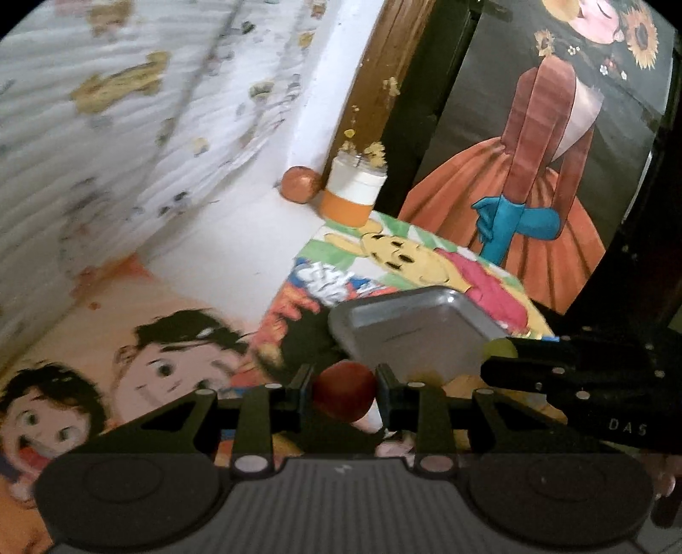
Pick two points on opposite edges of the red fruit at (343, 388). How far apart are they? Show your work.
True size ≈ 3.0 cm
Edges: (332, 417), (354, 362)
Size in pixels = √((354 - 332)² + (417 - 362)²) = 59 px
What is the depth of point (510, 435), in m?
0.062
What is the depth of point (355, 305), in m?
0.286
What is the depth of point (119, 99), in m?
0.114
